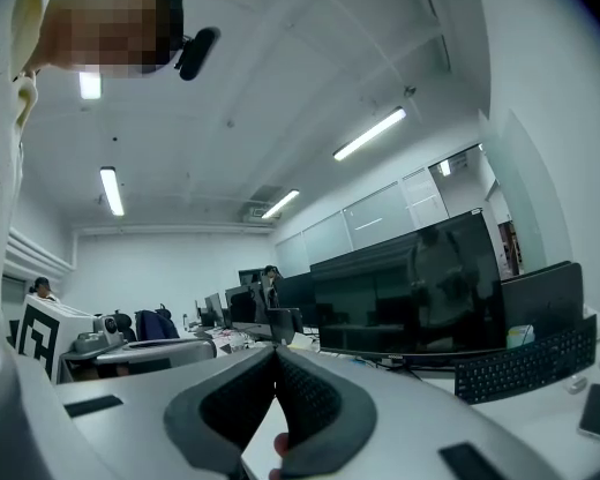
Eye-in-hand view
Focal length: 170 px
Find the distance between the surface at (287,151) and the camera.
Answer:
The depth of the surface at (287,151) is 10.1 ft.
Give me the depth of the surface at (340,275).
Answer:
The surface at (340,275) is at a depth of 2.1 ft.
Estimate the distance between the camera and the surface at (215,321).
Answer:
In this image, the depth of the surface at (215,321) is roughly 6.8 ft.
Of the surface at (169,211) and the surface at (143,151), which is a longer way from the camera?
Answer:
Checking the surface at (169,211) against the surface at (143,151), the farther from the camera turns out to be the surface at (169,211).
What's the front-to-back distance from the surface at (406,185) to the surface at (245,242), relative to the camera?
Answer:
Along the optical axis, the surface at (245,242) lies beyond the surface at (406,185) by 6.6 ft.
